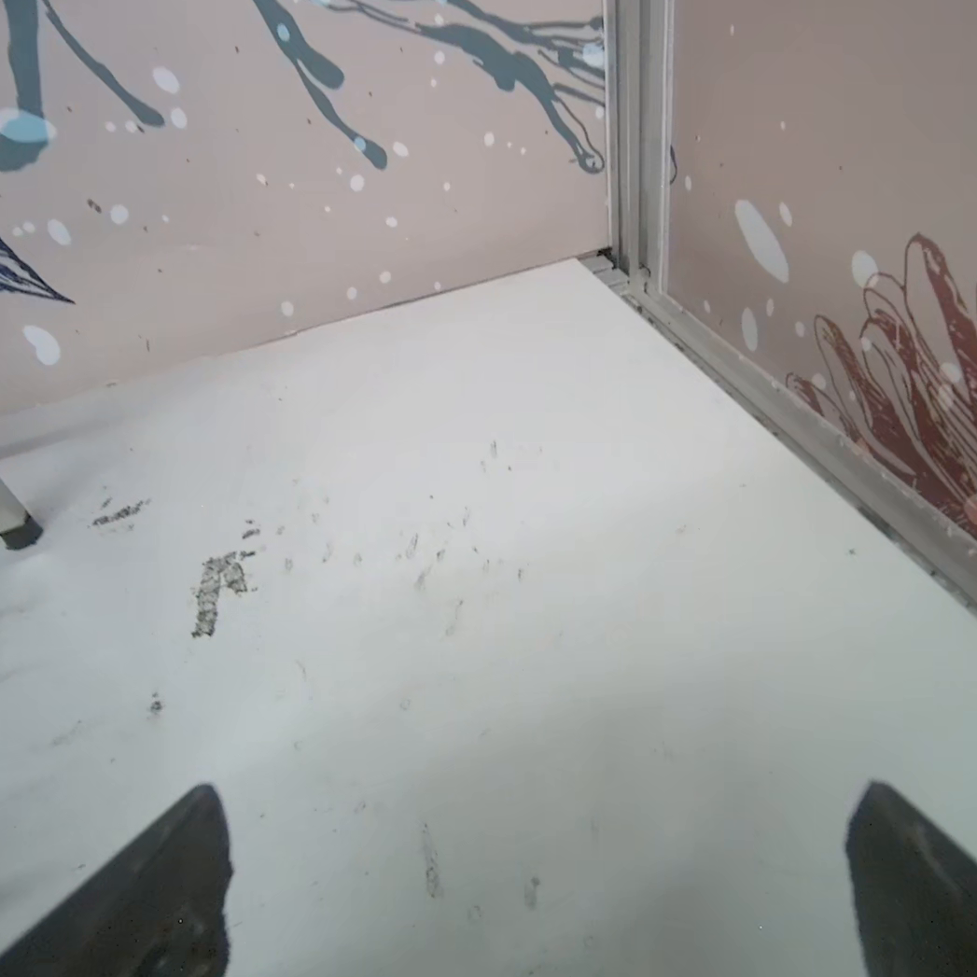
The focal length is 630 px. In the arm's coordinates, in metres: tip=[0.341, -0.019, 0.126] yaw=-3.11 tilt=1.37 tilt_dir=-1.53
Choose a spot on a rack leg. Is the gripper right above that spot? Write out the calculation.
Rack leg: pixel (6, 517)
Spot straight below the gripper: below the image
Gap right in the image ≈ -0.272 m
Gap up in the image ≈ 0.190 m
Image right, in the arm's axes = (cos(yaw), sin(yaw)) = (cos(-3.11), sin(-3.11)) = (-1.000, -0.032)
Image up, in the arm's axes = (-sin(yaw), cos(yaw)) = (0.032, -1.000)
Move = gap right × image right + gap up × image up = -0.272 × (-1.000, -0.032) + 0.190 × (0.032, -1.000) = (0.278, -0.181) m
Goal = tip + move = (0.341, -0.019) + (0.278, -0.181) = (0.619, -0.200) m
Distance to move = √(0.278² + (-0.181)²) = 0.332 m
Lined up (within 0.02 m)? 0.332 ≥ 0.02, so no
